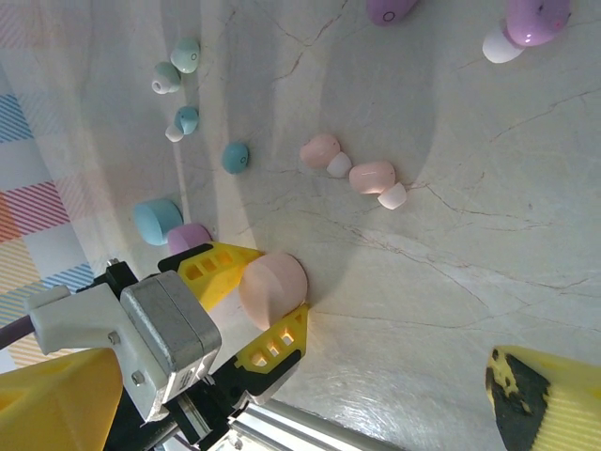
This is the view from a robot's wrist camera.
[request] Which has more distance from the camera: the spot at pixel (194, 77) or the spot at pixel (550, 410)?
[reply] It would be the spot at pixel (194, 77).
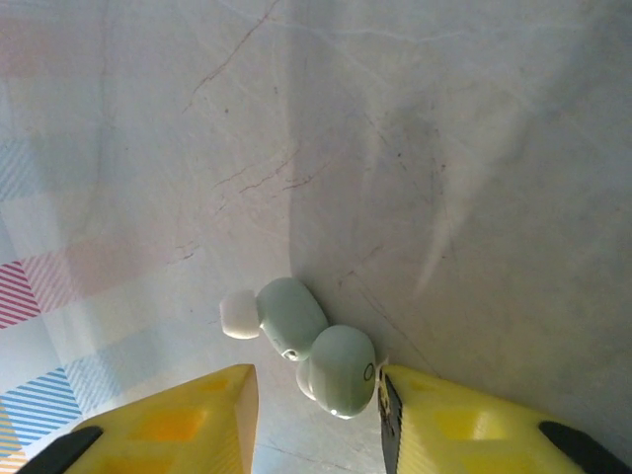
[request] Which has more distance from the camera: the spot at pixel (249, 273) or the spot at pixel (84, 418)?
[reply] It would be the spot at pixel (84, 418).
